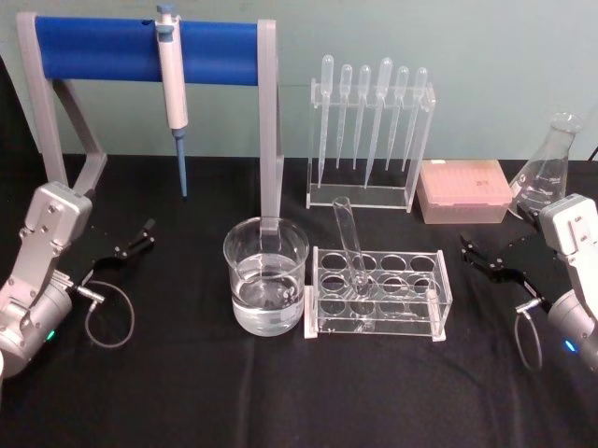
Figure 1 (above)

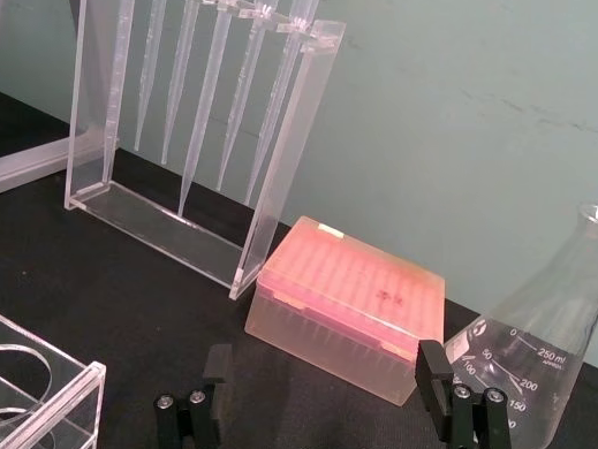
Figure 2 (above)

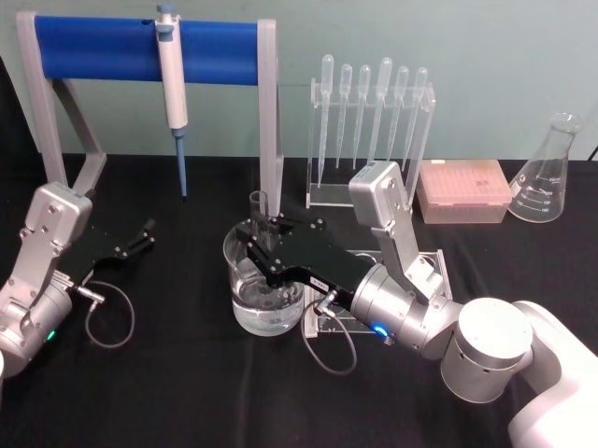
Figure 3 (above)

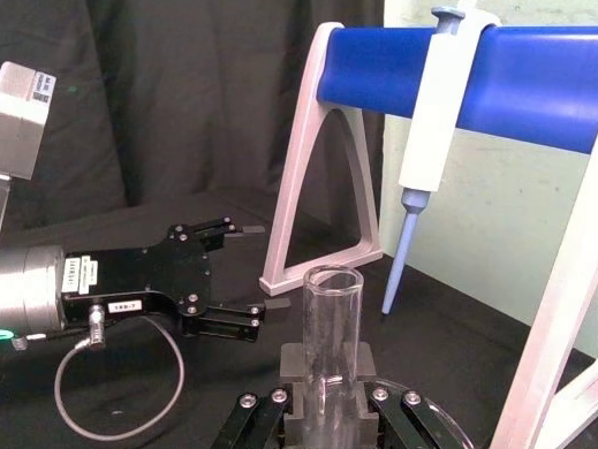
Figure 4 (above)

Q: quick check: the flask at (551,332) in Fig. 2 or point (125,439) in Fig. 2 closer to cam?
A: Looking at the flask at (551,332) in Fig. 2 and point (125,439) in Fig. 2, the camera sits closer to point (125,439) in Fig. 2.
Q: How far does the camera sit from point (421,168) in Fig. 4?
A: From the lens, point (421,168) in Fig. 4 is about 0.311 m away.
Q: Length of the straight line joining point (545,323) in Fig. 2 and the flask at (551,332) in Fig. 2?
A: Going straight from point (545,323) in Fig. 2 to the flask at (551,332) in Fig. 2 covers 0.006 m.
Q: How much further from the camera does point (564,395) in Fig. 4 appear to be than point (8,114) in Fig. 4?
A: Behind point (8,114) in Fig. 4, at a greater camera distance, sits point (564,395) in Fig. 4, by 0.159 m.
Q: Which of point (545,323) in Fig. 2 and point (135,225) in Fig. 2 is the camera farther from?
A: Measured from the camera, the farther of point (545,323) in Fig. 2 and point (135,225) in Fig. 2 is point (135,225) in Fig. 2.
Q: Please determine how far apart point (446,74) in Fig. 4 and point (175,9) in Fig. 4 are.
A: The estimated distance from point (175,9) in Fig. 4 to point (446,74) in Fig. 4 is 0.511 m.
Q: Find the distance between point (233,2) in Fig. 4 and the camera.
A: The depth of point (233,2) in Fig. 4 is 0.695 m.
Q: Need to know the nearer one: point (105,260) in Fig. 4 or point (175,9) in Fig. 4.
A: Comparing point (105,260) in Fig. 4 and point (175,9) in Fig. 4, the smaller distance from the camera belongs to point (105,260) in Fig. 4.
